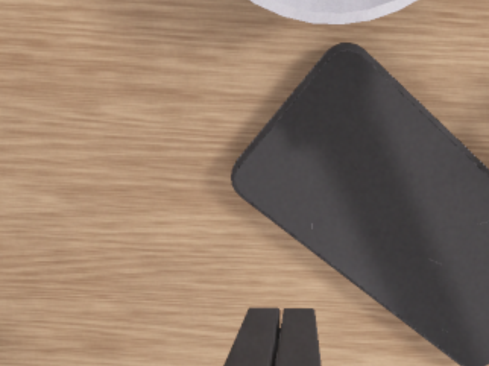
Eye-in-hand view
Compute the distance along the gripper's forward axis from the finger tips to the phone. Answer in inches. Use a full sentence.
Along the tool axis, the phone sits beyond the tool tip by 4in.
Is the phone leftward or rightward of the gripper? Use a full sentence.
From the hand's current position, the phone is to the right.
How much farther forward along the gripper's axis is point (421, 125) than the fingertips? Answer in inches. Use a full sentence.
Counting only the direction the gripper points, point (421, 125) is ahead of the jaw tips by 4in.
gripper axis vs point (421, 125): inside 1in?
no
